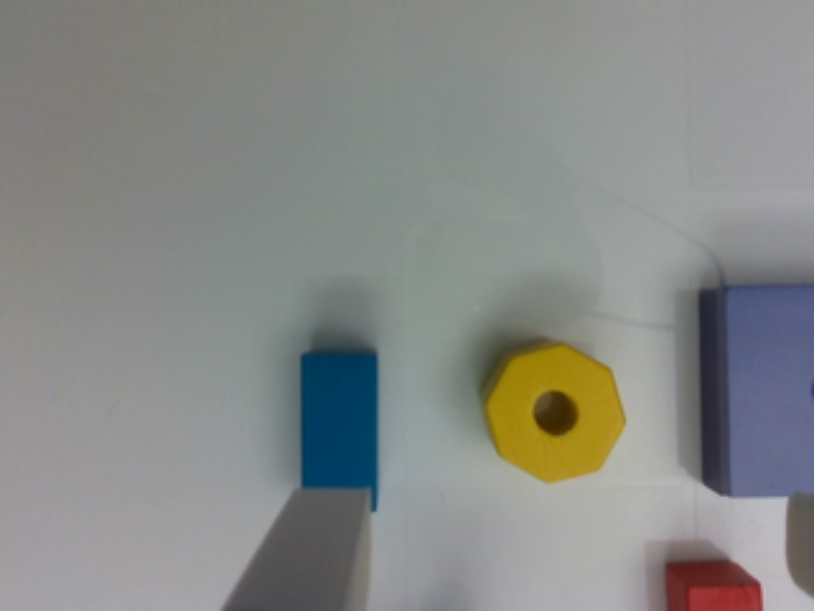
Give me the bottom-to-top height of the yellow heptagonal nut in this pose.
0.029 meters
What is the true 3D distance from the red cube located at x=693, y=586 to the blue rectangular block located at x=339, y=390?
0.151 meters
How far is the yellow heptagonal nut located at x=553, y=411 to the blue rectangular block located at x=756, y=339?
0.079 meters
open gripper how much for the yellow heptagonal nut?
0.048 meters
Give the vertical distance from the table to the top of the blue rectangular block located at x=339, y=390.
0.027 meters
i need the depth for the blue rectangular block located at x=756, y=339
0.291 meters
